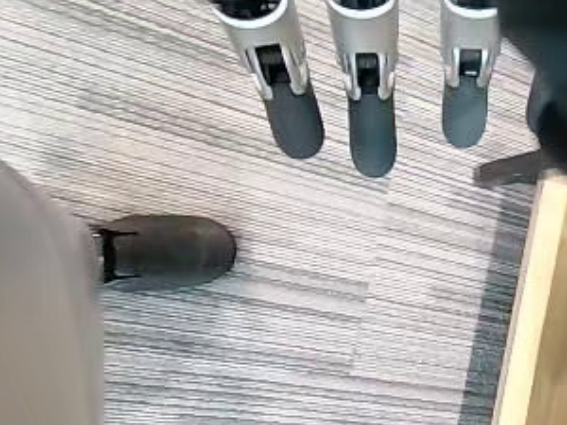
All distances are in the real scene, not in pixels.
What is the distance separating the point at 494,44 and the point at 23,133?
46.6 cm

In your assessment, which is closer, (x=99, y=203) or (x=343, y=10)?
(x=343, y=10)

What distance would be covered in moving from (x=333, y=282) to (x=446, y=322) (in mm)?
141

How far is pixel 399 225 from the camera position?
0.597m

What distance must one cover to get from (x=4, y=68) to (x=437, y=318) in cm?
45.9

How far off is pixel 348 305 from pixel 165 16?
1.047ft

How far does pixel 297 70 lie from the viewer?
15.3 cm

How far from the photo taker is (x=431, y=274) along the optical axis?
1.979 feet

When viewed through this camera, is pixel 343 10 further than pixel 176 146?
No

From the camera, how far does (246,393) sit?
1.824 ft

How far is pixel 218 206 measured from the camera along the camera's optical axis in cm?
55.6

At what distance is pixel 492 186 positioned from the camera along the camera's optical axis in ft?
1.972

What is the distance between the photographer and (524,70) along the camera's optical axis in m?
0.637

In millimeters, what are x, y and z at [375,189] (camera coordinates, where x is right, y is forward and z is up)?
(97, 591, 24)

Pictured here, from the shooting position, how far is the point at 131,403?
21.05 inches

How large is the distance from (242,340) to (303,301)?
69 mm

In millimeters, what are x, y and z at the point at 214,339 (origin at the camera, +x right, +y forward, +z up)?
(-62, 551, -119)

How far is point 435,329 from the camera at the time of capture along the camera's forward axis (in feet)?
1.977

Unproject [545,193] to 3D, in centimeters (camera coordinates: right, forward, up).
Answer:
(25.8, 52.9, 2.0)

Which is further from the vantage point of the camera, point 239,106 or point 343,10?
point 239,106

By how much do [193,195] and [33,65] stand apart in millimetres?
162
